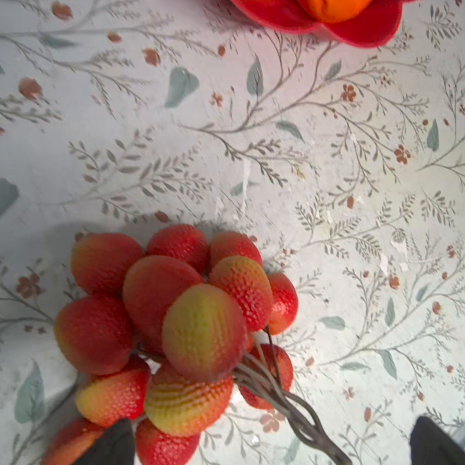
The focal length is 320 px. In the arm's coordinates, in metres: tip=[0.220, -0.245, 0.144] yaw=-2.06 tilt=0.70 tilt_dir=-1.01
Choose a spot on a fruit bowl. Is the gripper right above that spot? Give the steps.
Fruit bowl: pixel (380, 20)
Going straight down, the gripper lands at: (220, 388)
Offset right in the picture: about 0.134 m
Offset up in the picture: about 0.244 m
Picture right, in the arm's axes = (cos(yaw), sin(yaw)) = (cos(-2.06), sin(-2.06)) = (-0.470, -0.883)
Picture up, in the arm's axes = (-sin(yaw), cos(yaw)) = (0.883, -0.470)
Move = offset right * picture right + offset up * picture up = 0.134 * (-0.470, -0.883) + 0.244 * (0.883, -0.470) = (0.152, -0.233) m
Goal = tip + move = (0.220, -0.245) + (0.152, -0.233) = (0.372, -0.478) m
Length of the move = sqrt(0.152^2 + (-0.233)^2) = 0.278 m
Lined up (within 0.02 m)? 0.278 >= 0.02, so no
